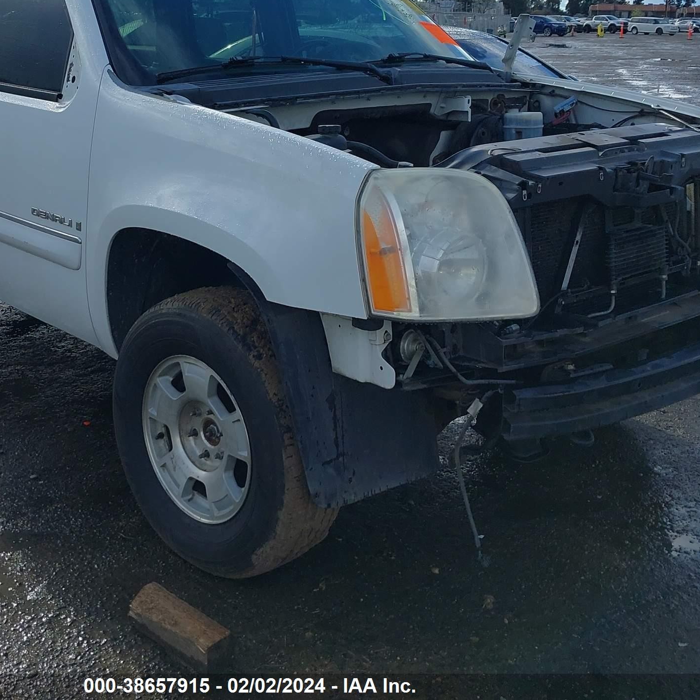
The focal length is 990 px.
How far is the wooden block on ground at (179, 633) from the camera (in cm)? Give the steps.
Edge pixels: (134, 597), (226, 660)
Physical span ≈ 31.5 cm
Span in pixels = √((226 − 134)² + (660 − 597)²) = 112 px
Distance from the camera = focal length × physical span ÷ span in pixels = 990 × 31.5 ÷ 112 = 278.4 cm
